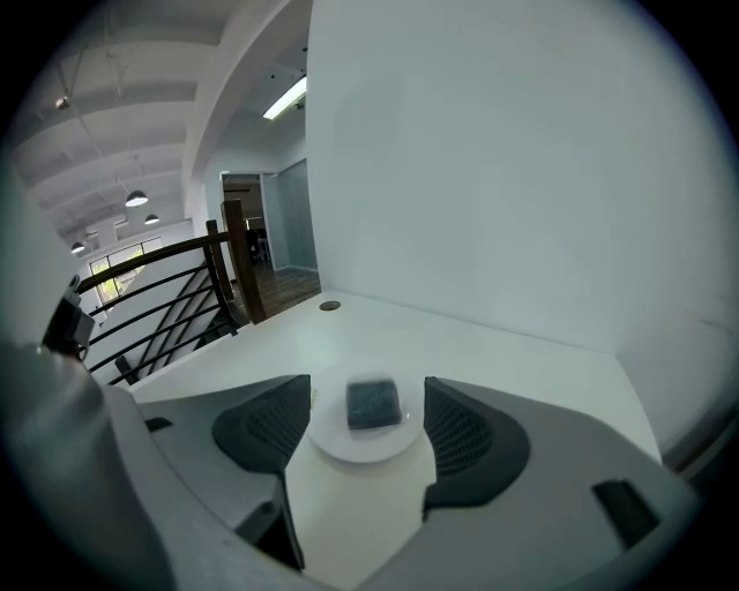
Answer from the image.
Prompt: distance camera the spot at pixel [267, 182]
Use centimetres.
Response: Around 337.8 centimetres.

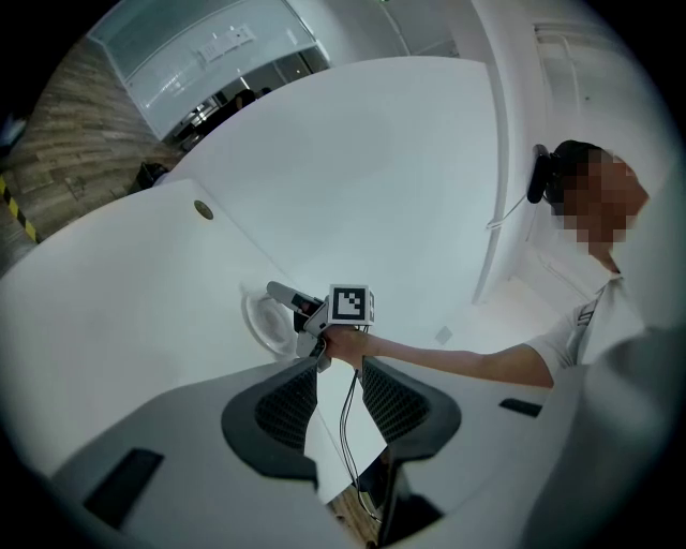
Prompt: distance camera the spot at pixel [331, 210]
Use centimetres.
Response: Around 45.4 centimetres.

